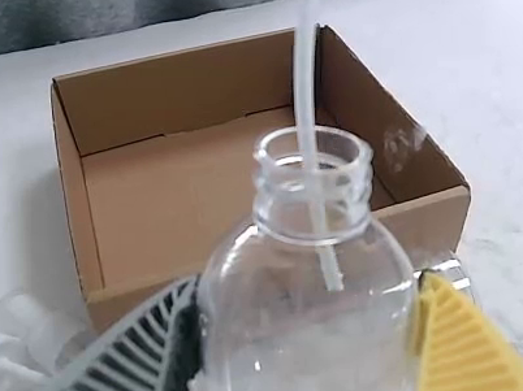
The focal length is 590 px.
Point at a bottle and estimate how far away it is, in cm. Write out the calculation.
Position in the image: (308, 377)
Endpoints: (199, 302), (411, 304)
Size in pixels = √((411 − 199)² + (304 − 302)²) = 212 px
Physical size ≈ 4.3 cm
Distance = focal length × physical size / size in pixels = 590 × 4.3 / 212 = 12.0 cm
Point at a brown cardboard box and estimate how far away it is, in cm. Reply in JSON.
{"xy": [159, 131], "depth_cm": 41.6}
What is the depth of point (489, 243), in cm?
34.0
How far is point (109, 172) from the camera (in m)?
0.396
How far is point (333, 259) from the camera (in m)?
0.118
